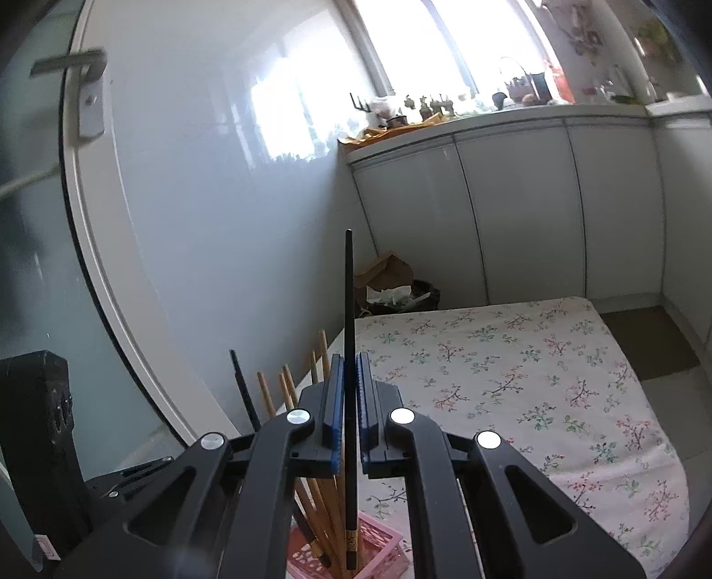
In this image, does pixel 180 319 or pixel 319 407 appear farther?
pixel 180 319

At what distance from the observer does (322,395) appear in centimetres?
8.7

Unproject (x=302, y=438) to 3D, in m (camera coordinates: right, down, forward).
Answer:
(-0.015, 0.041, 0.068)

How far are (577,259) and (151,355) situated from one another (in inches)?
44.43

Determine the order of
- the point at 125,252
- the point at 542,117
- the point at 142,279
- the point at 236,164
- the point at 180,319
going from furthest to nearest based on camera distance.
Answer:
the point at 542,117
the point at 236,164
the point at 180,319
the point at 142,279
the point at 125,252

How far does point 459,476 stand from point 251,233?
0.600 m

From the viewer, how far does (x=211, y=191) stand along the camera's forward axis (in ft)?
1.587

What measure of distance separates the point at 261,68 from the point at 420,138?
562 mm

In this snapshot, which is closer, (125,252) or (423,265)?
(125,252)

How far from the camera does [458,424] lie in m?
0.319

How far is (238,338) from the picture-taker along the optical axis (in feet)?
1.704

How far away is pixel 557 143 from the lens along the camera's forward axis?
609 millimetres

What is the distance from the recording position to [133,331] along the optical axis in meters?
0.245

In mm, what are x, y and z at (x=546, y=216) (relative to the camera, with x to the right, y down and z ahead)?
(624, -241, 728)

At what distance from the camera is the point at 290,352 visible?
2.104 ft

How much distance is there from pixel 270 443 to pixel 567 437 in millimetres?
348

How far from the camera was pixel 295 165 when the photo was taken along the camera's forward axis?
2.351 feet
